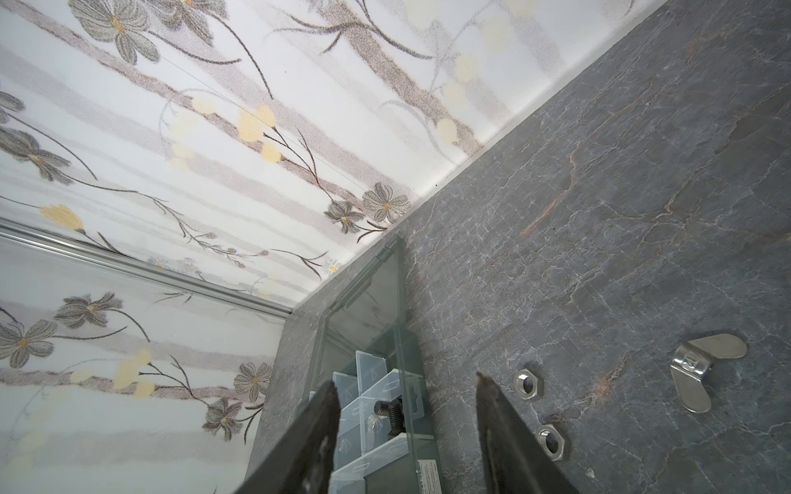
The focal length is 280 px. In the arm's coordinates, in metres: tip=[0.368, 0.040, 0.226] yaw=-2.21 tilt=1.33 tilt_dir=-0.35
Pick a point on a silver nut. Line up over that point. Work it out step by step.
Silver nut: pixel (548, 433)
Where the gripper would land: (634, 449)
Offset right in the picture ≈ -0.059 m
Offset up in the picture ≈ 0.015 m
Picture right, in the arm's axes = (cos(yaw), sin(yaw)) = (cos(-2.21), sin(-2.21)) = (-0.597, -0.803)
Picture up, in the arm's axes = (-sin(yaw), cos(yaw)) = (0.803, -0.597)
Move = offset right × picture right + offset up × picture up = -0.059 × (-0.597, -0.803) + 0.015 × (0.803, -0.597) = (0.047, 0.038) m
Goal = tip + move = (0.368, 0.040) + (0.047, 0.038) = (0.415, 0.078) m
Distance to move = √(0.047² + 0.038²) = 0.060 m
Lined up before the move (within 0.02 m)? 0.060 ≥ 0.02, so no
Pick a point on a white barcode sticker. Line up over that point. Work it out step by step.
White barcode sticker: pixel (429, 474)
Where the gripper would land: (634, 449)
Offset right in the picture ≈ -0.179 m
Offset up in the picture ≈ -0.006 m
Picture right, in the arm's axes = (cos(yaw), sin(yaw)) = (cos(-2.21), sin(-2.21)) = (-0.597, -0.803)
Picture up, in the arm's axes = (-sin(yaw), cos(yaw)) = (0.803, -0.597)
Move = offset right × picture right + offset up × picture up = -0.179 × (-0.597, -0.803) + (-0.006) × (0.803, -0.597) = (0.102, 0.147) m
Goal = tip + move = (0.368, 0.040) + (0.102, 0.147) = (0.470, 0.187) m
Distance to move = √(0.102² + 0.147²) = 0.179 m
Lined up before the move (within 0.02 m)? 0.179 ≥ 0.02, so no
